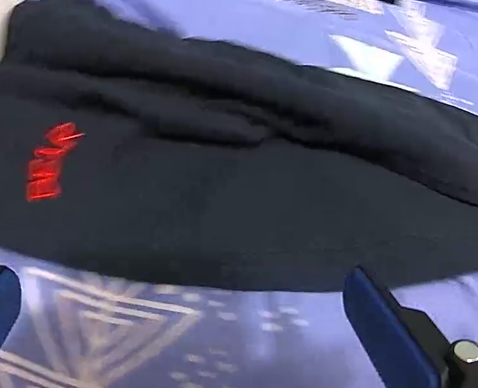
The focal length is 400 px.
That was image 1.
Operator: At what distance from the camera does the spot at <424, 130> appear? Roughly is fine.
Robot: 28 centimeters.
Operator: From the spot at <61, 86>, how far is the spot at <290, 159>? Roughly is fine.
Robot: 16 centimeters.
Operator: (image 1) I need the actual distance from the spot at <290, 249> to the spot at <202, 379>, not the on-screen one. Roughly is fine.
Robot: 9 centimeters.
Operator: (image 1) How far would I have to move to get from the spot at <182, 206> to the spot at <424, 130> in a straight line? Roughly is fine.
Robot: 20 centimeters.
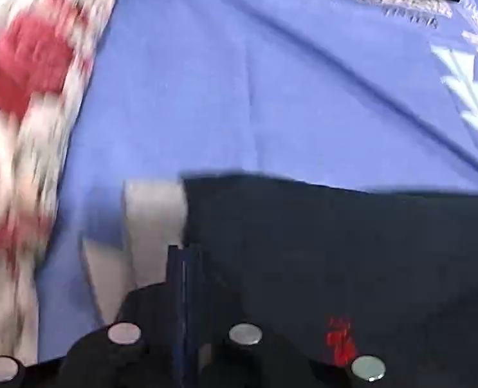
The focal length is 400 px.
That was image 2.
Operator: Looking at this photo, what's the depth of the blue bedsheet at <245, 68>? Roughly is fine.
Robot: 34 centimeters.
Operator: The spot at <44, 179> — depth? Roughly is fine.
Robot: 19 centimeters.
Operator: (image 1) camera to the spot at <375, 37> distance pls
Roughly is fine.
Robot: 41 centimeters.
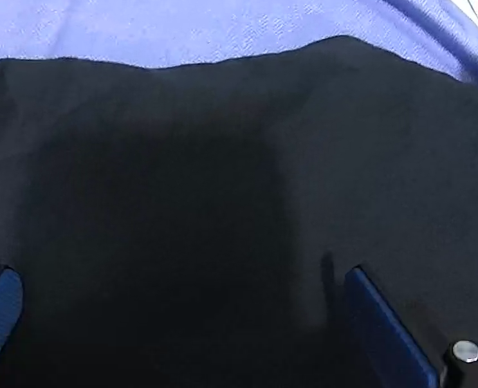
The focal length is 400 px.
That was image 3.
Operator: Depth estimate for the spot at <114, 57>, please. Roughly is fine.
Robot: 17 centimeters.
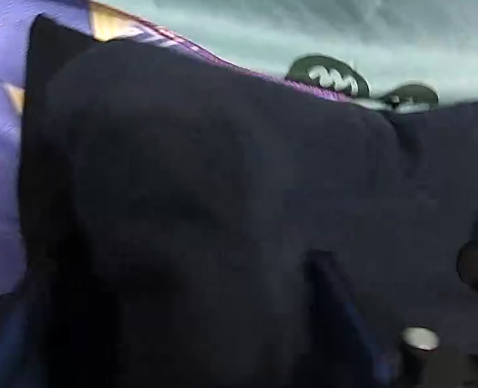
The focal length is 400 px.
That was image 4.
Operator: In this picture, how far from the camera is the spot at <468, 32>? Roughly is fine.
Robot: 26 centimeters.
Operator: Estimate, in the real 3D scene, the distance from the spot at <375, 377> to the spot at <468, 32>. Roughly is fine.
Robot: 30 centimeters.
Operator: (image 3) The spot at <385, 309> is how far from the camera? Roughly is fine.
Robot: 9 centimeters.
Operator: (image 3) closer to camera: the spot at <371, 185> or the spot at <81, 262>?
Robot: The spot at <81, 262>.
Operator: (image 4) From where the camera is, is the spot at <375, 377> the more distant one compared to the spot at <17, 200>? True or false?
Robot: False.
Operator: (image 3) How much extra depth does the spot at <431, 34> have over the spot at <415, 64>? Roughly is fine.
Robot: 4 centimeters.
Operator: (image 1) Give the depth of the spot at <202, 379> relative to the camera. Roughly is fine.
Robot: 17 centimeters.
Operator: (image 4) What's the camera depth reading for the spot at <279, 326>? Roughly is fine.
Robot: 10 centimeters.
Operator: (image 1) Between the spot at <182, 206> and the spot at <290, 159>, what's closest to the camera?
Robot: The spot at <182, 206>.
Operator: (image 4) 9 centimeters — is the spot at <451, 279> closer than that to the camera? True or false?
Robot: False.
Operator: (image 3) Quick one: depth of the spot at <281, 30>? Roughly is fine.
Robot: 20 centimeters.
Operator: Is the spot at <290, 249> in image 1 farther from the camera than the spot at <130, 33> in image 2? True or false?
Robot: False.
